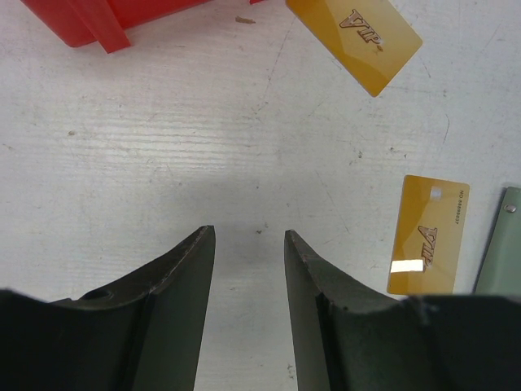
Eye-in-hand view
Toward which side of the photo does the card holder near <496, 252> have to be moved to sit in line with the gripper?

Left.

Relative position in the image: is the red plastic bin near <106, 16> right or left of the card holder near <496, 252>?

Left.

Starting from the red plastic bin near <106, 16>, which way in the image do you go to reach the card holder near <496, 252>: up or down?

Down.

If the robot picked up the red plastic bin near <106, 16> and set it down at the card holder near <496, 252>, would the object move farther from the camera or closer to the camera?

Farther.

